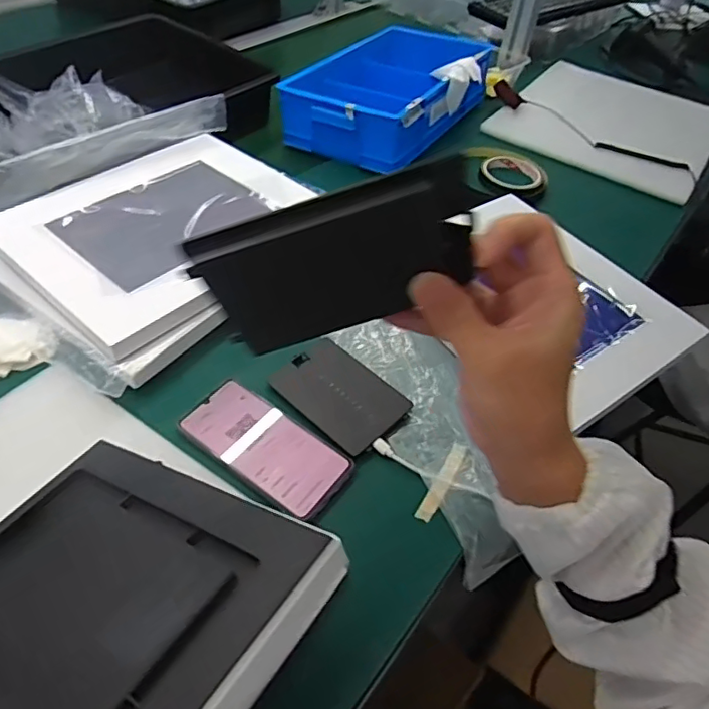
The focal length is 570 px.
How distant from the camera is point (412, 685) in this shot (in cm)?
78.6

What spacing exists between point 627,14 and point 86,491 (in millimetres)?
1458

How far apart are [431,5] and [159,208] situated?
0.863 meters

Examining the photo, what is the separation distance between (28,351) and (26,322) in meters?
0.037

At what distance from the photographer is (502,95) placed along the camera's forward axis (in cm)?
93.0

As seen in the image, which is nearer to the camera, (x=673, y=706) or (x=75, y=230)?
(x=673, y=706)

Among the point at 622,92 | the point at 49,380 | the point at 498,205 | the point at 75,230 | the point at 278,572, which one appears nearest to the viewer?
the point at 278,572

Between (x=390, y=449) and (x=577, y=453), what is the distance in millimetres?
243

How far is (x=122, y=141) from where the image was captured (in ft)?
2.138

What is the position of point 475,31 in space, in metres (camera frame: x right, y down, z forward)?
(0.244, -0.652, 1.146)

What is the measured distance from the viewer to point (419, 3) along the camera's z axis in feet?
3.899

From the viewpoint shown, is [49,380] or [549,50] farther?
[549,50]

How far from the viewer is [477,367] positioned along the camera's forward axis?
26.0 cm

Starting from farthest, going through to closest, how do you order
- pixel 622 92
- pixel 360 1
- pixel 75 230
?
1. pixel 360 1
2. pixel 622 92
3. pixel 75 230

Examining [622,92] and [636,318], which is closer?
[636,318]

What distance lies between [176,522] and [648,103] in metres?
1.086

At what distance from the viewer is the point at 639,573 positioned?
28.4 cm

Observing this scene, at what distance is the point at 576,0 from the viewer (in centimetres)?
114.2

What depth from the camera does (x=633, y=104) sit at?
105.3 centimetres

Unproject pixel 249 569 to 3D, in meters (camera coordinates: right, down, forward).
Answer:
(-0.057, 0.117, 0.308)

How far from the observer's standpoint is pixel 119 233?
60.8 cm

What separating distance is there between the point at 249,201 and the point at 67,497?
375mm

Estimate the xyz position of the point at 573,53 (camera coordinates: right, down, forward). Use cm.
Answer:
(41.8, -57.3, 108.2)
